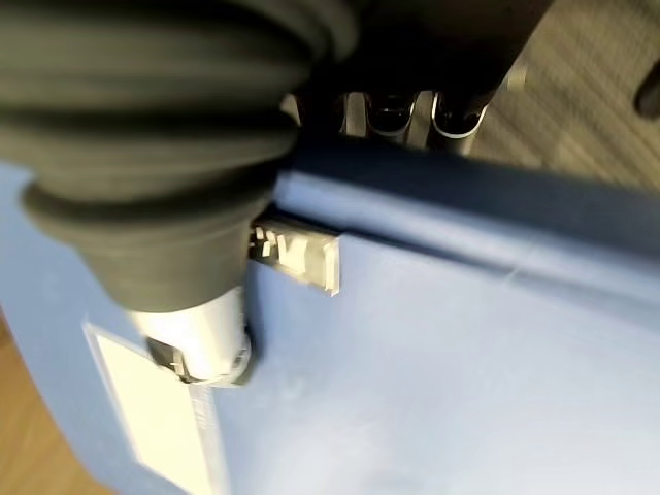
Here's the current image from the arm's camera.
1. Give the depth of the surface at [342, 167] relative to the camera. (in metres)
0.073 metres.
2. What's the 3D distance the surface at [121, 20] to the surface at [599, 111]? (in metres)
0.737 metres.
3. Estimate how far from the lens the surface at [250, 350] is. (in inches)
3.9 inches.
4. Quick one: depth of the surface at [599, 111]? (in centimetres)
54.1 centimetres.
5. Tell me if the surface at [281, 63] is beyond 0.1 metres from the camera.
No.
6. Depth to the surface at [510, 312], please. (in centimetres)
6.7 centimetres.
